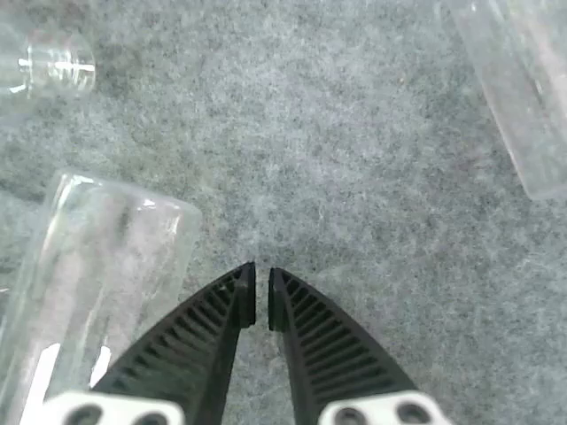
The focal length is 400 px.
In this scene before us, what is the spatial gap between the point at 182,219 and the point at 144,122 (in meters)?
0.04

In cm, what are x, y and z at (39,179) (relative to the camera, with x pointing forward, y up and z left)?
(13.8, 1.2, 8.7)

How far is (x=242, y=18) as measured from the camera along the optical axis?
0.482 ft

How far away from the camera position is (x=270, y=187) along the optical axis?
14.2 cm

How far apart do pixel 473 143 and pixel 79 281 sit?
14.6 centimetres

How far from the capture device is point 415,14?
149mm

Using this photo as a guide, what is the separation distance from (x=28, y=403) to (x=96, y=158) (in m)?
0.08

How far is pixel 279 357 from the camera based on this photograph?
0.445 feet

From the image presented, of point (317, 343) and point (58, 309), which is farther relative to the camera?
point (58, 309)

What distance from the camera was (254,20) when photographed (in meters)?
0.15

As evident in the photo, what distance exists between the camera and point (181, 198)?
0.14m

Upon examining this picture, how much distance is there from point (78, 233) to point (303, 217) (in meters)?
0.08

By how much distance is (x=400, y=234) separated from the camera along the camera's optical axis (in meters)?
0.14

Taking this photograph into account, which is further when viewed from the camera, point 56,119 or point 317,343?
point 56,119

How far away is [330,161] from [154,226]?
0.215 ft

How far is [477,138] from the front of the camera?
146 mm

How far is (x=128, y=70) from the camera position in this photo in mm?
143

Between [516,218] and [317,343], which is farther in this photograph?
[516,218]

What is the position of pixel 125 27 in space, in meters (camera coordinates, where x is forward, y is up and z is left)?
(0.145, 0.067, 0.060)

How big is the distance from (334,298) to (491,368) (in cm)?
5.9

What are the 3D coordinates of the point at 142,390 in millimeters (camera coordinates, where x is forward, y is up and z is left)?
(80, -35, 30)
